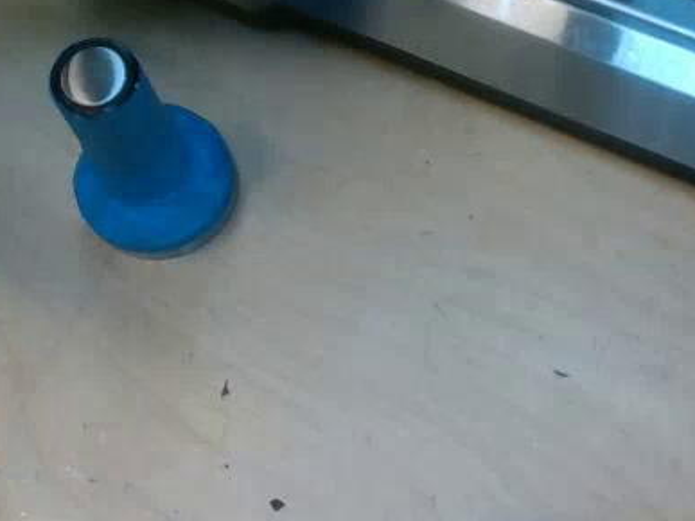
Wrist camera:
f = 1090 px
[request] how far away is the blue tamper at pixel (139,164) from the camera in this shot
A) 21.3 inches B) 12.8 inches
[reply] B)
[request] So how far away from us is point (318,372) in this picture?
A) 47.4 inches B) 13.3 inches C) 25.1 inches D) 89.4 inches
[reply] B)
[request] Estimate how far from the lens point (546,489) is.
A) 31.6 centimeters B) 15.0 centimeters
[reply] A)
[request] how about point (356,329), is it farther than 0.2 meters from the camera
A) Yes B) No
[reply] A)
